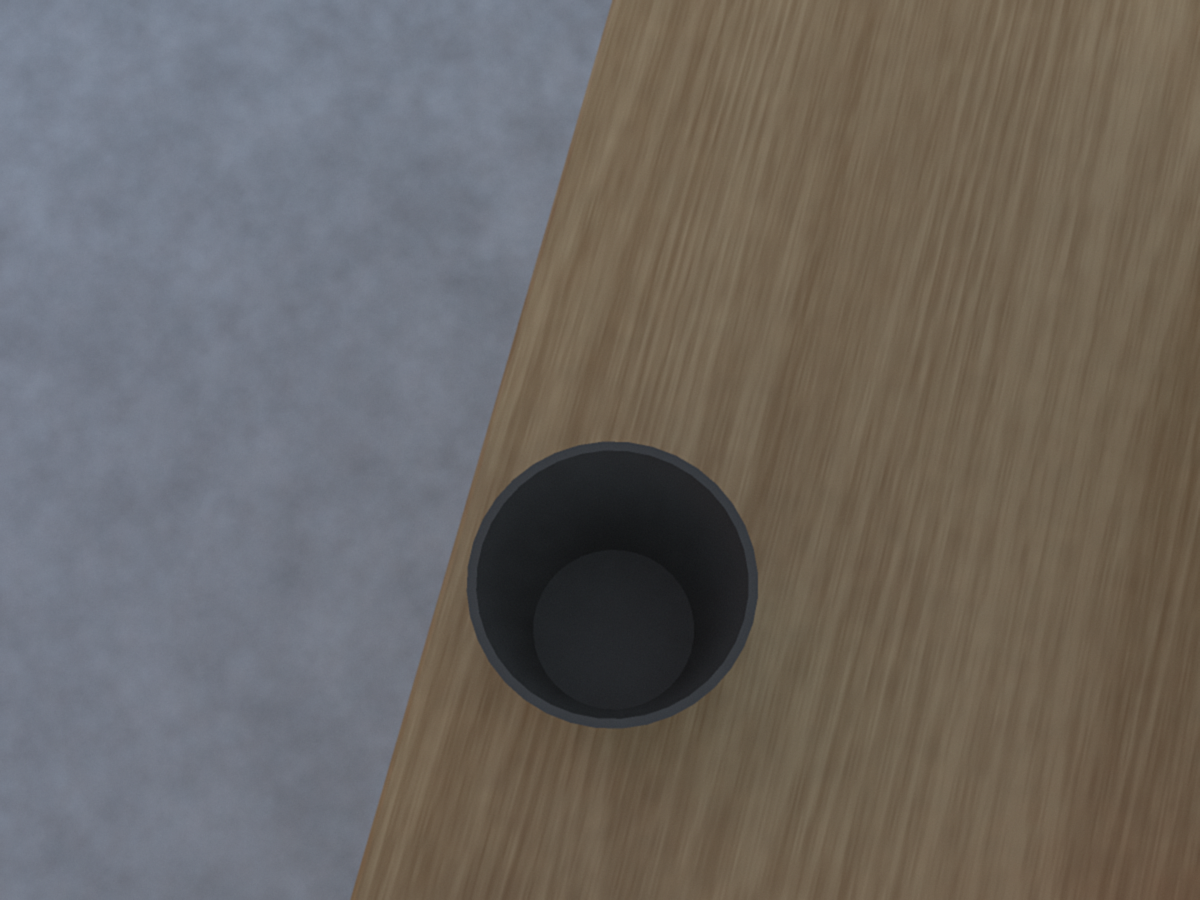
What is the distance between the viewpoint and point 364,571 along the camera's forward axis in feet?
4.75

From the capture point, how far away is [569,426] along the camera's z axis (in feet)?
2.27

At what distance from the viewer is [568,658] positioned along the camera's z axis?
667 mm

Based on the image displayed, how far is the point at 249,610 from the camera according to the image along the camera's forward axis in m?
1.44

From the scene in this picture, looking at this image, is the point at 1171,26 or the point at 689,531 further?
the point at 1171,26

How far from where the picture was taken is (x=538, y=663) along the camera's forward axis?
25.99 inches

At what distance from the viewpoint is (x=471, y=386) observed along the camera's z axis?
148.5 centimetres

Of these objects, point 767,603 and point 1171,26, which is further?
point 1171,26

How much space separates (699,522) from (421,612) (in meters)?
0.85

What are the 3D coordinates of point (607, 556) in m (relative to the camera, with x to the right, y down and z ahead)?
(0.003, 0.039, 0.676)

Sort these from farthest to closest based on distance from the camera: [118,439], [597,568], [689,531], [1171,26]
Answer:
[118,439] > [1171,26] > [597,568] > [689,531]

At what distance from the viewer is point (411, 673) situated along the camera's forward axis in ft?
4.68

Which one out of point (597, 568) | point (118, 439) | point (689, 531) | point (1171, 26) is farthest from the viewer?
point (118, 439)

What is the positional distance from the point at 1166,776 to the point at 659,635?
18.6 cm

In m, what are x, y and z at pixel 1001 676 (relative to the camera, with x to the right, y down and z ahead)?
(0.144, 0.082, 0.667)

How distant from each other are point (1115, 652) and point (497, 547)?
23.3 cm

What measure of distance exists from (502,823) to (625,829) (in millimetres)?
44

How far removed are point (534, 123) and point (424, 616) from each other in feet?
1.39

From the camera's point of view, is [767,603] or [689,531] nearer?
[689,531]

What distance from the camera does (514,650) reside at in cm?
62.0

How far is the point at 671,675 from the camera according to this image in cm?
66.5

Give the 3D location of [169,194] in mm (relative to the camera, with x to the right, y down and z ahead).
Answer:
(-355, -211, 1530)

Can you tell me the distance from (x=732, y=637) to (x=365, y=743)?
0.87 m
